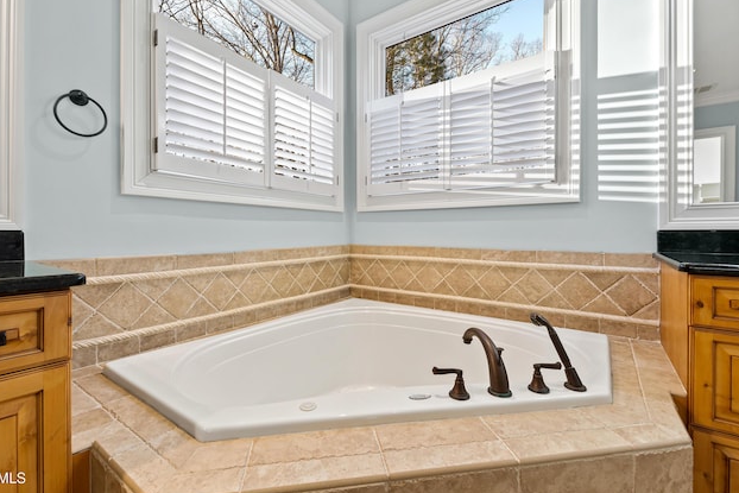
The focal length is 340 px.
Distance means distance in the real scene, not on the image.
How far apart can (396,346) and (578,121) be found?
1.55 meters

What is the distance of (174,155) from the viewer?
148cm

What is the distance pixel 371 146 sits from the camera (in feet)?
8.02

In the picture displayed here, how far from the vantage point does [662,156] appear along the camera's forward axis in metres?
1.52

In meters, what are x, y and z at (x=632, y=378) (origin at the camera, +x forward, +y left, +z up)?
(1.16, -0.90, -0.45)

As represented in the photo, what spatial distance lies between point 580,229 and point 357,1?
7.28 feet

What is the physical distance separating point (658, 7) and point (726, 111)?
561mm

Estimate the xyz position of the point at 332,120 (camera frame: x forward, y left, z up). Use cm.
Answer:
(240, 27, 90)

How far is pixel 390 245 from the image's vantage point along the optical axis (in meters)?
2.37

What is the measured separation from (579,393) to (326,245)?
1703mm

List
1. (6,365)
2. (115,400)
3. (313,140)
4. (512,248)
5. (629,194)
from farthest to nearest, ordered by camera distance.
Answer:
(313,140)
(512,248)
(629,194)
(115,400)
(6,365)

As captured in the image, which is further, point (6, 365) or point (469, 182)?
point (469, 182)

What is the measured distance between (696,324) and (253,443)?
137 centimetres

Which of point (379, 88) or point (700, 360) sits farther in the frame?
point (379, 88)

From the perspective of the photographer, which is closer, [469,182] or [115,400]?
[115,400]

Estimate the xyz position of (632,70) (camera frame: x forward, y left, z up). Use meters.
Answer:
(1.60, -1.24, 0.83)

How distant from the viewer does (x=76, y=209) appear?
1242mm

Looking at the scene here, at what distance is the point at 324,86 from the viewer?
2440 millimetres

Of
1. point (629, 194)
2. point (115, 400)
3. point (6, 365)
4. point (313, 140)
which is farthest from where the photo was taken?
point (313, 140)

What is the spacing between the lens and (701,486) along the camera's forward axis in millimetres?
1046

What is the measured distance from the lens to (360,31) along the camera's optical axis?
2446 mm

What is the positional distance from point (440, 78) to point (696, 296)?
71.2 inches

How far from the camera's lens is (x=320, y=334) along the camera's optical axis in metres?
1.92
